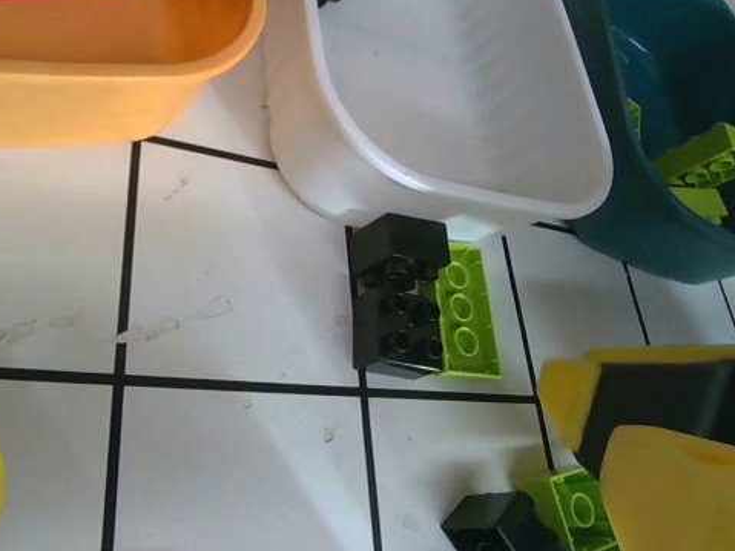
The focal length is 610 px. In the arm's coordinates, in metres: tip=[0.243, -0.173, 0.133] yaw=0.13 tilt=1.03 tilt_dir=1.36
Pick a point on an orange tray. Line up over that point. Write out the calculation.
Orange tray: at (34, 79)
Where the gripper would land: (110, 503)
Error right in the picture: about -0.049 m
Error up in the picture: about 0.102 m
Picture right, in the arm's axes = (cos(yaw), sin(yaw)) = (cos(0.13), sin(0.13)) = (0.992, 0.130)
Picture up, in the arm's axes = (-sin(yaw), cos(yaw)) = (-0.130, 0.992)
Move = error right * picture right + error up * picture up = -0.049 * (0.992, 0.130) + 0.102 * (-0.130, 0.992) = (-0.062, 0.095) m
Target = tip + move = (0.243, -0.173) + (-0.062, 0.095) = (0.181, -0.078) m
Distance to move = sqrt((-0.062)^2 + 0.095^2) = 0.113 m
Lined up already (within 0.02 m)? 0.113 >= 0.02, so no
